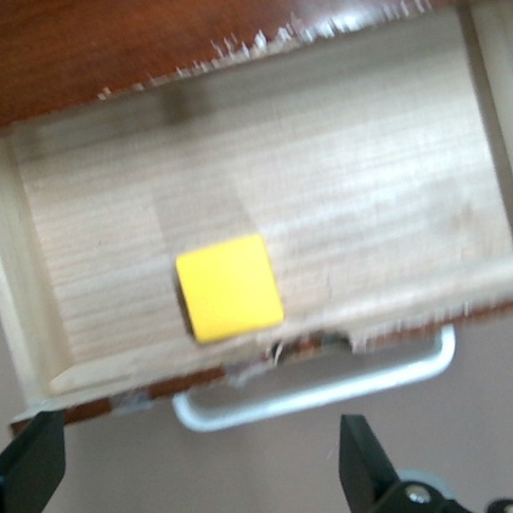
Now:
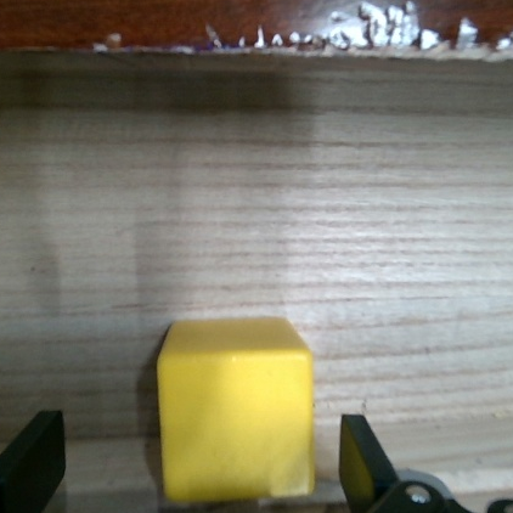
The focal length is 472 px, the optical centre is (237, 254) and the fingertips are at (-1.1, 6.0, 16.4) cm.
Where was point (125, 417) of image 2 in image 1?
[175, 323]
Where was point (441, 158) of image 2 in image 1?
[333, 106]
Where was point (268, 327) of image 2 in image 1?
[246, 240]
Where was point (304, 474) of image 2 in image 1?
[276, 312]
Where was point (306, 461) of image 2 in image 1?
[276, 304]
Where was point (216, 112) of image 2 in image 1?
[185, 120]
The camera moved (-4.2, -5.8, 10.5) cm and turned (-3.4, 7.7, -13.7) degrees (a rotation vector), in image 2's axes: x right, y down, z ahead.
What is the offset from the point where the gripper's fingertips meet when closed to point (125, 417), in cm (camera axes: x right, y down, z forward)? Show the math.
In image 1: (175, 323)
Lens distortion: small
Corrected for the turn = (175, 323) rotated by (3.4, -7.7, 13.7) degrees = (98, 272)
Shift in y = 272 − 417 = -145 px
Pixels from centre = 272 − 254 = 18 px
Depth = (focal length × move down − pixels from centre × move ahead) / shift = (472 × (-5.8) − 18 × 10.5) / (-145) = (-2737.6 − 189) / (-145) = -2926.6 / (-145) = 20.2 cm
Right of the camera = (x − centre x) × depth / focal length = (125 − 237) × 20.2 / 472 = -4.8 cm
Down from the camera = (y − centre y) × depth / focal length = (417 − 254) × 20.2 / 472 = 7.0 cm
Offset = (right, down, depth) − fingertips = (-4.8, 7.0, 20.2) − (-1.1, 6.0, 16.4) = (-3.7, 1.0, 3.8) cm
Between the fingers? no
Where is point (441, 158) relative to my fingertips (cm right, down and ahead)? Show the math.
In image 1: (333, 106)
Lens distortion: small
Corrected for the turn = (333, 106) rotated by (3.4, -7.7, 13.7) degrees = (305, 98)
Shift in x = 305 − 441 = -136 px
Pixels from centre = 305 − 237 = 68 px
Depth = (focal length × move right − pixels from centre × move ahead) / shift = (472 × (-4.2) − 68 × 10.5) / (-136) = (-1982.4 − 714) / (-136) = -2696.4 / (-136) = 19.8 cm
Right of the camera = (x − centre x) × depth / focal length = (441 − 237) × 19.8 / 472 = 8.6 cm
Down from the camera = (y − centre y) × depth / focal length = (158 − 254) × 19.8 / 472 = -4.0 cm
Offset = (right, down, depth) − fingertips = (8.6, -4.0, 19.8) − (-1.1, 6.0, 16.4) = (9.7, -10.0, 3.4) cm
Between the fingers? no
